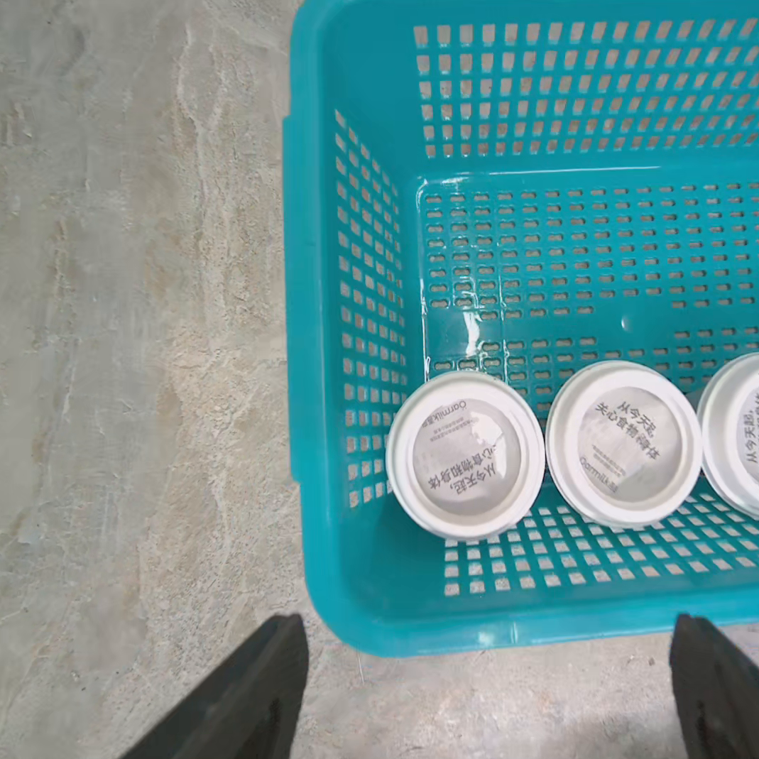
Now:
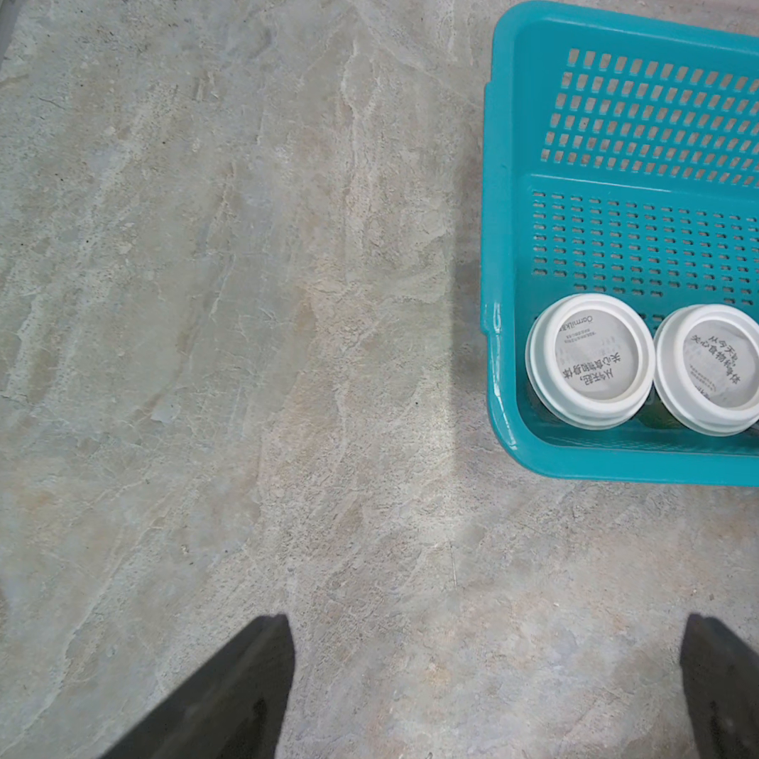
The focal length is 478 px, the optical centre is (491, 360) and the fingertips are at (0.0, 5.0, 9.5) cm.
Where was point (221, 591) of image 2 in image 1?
[118, 713]
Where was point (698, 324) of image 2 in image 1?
[601, 394]
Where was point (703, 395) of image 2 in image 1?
[605, 490]
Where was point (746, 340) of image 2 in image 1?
[664, 406]
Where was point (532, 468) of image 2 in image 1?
[365, 651]
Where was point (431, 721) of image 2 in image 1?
out of view
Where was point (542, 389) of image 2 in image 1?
[405, 505]
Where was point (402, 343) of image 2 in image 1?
[281, 417]
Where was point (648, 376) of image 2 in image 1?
[533, 476]
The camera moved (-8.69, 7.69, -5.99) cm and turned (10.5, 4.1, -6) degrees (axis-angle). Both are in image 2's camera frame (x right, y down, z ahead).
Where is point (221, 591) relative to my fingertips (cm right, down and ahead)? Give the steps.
Same point in image 1: (118, 713)
Lens distortion: small
Corrected for the turn = (118, 713) rotated by (-10.5, -4.1, 6) degrees = (-65, 849)
Disparity in x = -65 - 221 = -286 px
Pixels from centre = -65 - 491 = -556 px
Depth = (focal length * move right - pixels from centre * move ahead) / disparity = (478 * (-8.69) - (-556) * (-5.99)) / (-286) = (-4153.82 - 3330.44) / (-286) = -7484.26 / (-286) = 26.2 cm
Right of the camera ~ -14.8 cm
Down from the camera ~ 11.8 cm
From the fingertips = (right, down, depth) - fingertips = (-14.8, 11.8, 26.2) - (0.0, 5.0, 9.5) = (-14.8, 6.8, 16.7) cm
Between the fingers? no
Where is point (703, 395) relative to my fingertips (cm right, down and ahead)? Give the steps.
Same point in image 1: (605, 490)
Lens distortion: small
Corrected for the turn = (605, 490) rotated by (-10.5, -4.1, 6) degrees = (557, 598)
Disparity in y = 598 - 395 = 203 px
Pixels from centre = 598 - 360 = 238 px
Depth = (focal length * move down - pixels from centre * move ahead) / disparity = (478 * 7.69 - 238 * (-5.99)) / 203 = (3675.82 - (-1425.62)) / 203 = 5101.44 / 203 = 25.1 cm
Right of the camera ~ 11.3 cm
Down from the camera ~ 1.7 cm
From the fingertips = (right, down, depth) - fingertips = (11.3, 1.7, 25.1) - (0.0, 5.0, 9.5) = (11.3, -3.3, 15.6) cm
Between the fingers? no
